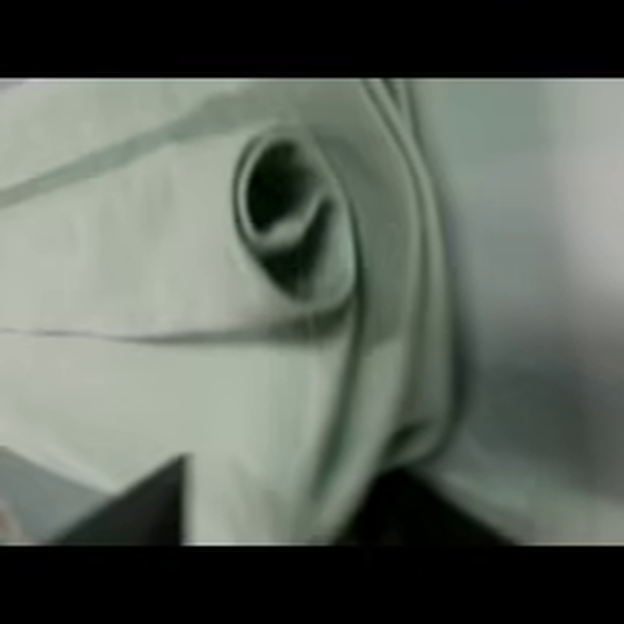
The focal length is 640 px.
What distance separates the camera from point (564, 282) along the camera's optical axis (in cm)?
11.5

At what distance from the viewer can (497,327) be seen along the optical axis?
0.128 metres

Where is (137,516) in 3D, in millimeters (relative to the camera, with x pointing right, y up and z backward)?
(-30, -39, -145)

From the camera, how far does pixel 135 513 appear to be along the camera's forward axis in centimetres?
14.6

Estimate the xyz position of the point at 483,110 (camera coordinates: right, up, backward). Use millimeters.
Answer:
(36, 40, -108)

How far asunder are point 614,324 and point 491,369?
26 millimetres

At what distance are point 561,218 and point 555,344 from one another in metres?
0.025

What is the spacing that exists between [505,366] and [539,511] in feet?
0.130

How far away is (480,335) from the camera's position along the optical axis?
131mm

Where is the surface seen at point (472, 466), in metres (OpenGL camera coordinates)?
(0.048, -0.029, -0.154)

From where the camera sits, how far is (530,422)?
0.442 feet

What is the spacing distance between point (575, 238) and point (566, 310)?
1.4 centimetres

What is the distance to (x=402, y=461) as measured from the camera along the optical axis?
0.560 feet

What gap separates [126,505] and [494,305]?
94mm

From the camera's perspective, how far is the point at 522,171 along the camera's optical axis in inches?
4.31

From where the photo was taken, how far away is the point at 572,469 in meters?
0.137

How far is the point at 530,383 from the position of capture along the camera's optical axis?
12.9 cm
